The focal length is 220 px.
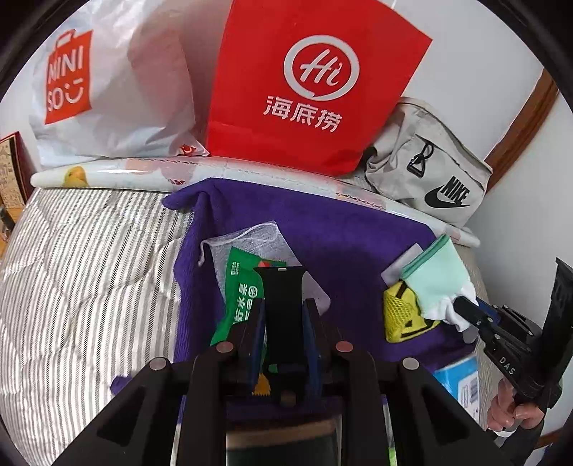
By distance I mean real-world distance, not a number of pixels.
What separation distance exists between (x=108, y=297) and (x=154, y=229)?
0.08 metres

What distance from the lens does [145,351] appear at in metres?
0.14

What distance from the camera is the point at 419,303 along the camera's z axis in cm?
19.5

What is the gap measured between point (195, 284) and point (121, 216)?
13.1 centimetres

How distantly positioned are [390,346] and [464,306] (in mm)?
96

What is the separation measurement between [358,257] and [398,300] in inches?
2.93

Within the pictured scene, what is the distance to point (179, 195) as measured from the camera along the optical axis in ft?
0.62

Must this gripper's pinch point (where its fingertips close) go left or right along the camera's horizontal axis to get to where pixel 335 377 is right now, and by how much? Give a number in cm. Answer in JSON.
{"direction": "right", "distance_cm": 1.9}

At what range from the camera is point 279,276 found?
14.0cm

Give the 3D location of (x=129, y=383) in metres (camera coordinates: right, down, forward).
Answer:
(-0.053, 0.047, 0.052)

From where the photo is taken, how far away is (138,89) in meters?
0.13

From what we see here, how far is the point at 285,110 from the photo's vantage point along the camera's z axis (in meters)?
0.23

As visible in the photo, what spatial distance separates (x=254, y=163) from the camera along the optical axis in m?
0.24

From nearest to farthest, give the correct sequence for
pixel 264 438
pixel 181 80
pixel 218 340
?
pixel 264 438 < pixel 218 340 < pixel 181 80

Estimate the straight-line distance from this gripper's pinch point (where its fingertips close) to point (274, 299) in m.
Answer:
0.006

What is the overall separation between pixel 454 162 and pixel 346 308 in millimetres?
328

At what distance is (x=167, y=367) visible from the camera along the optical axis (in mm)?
64

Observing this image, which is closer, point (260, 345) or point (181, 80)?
point (260, 345)

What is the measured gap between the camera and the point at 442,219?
344mm

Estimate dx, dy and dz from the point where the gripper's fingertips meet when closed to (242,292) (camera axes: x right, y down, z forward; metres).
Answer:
(-0.033, 0.002, 0.050)

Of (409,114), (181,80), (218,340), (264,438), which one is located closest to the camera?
(264,438)

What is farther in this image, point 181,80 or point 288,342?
point 181,80

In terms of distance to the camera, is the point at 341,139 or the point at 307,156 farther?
the point at 307,156

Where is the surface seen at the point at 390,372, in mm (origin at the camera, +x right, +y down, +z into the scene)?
(42, 48, 68)

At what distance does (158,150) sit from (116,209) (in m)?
0.08

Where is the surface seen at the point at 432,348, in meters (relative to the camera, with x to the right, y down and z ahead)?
(0.194, 0.129, 0.216)

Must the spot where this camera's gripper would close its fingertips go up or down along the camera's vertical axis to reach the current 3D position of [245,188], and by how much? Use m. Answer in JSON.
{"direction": "up", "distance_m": 0.096}
